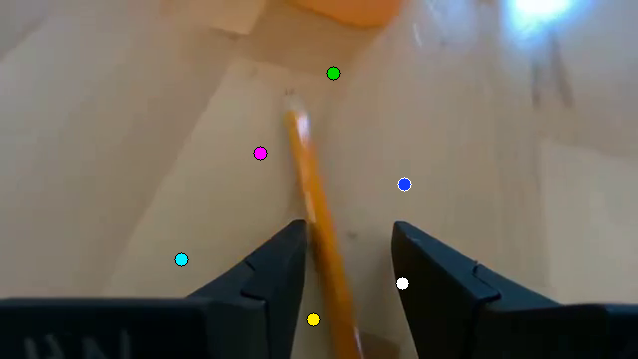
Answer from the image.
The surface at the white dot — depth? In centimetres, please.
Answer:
In this image, the depth of the surface at the white dot is roughly 9.4 cm.
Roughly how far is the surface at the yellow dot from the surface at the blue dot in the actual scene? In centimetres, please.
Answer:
Measured point to point, the surface at the yellow dot and the surface at the blue dot are 5.7 cm apart.
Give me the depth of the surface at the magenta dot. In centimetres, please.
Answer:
The surface at the magenta dot appears at a camera distance of 12.1 cm.
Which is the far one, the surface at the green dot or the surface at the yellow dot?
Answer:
Looking at the surface at the green dot and the surface at the yellow dot, the one further back is the surface at the green dot.
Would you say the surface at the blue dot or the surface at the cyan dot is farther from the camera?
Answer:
Of the surface at the blue dot and the surface at the cyan dot, the more distant from the viewpoint is the surface at the blue dot.
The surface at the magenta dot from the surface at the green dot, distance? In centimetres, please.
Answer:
From the surface at the magenta dot to the surface at the green dot it is 5.2 cm.
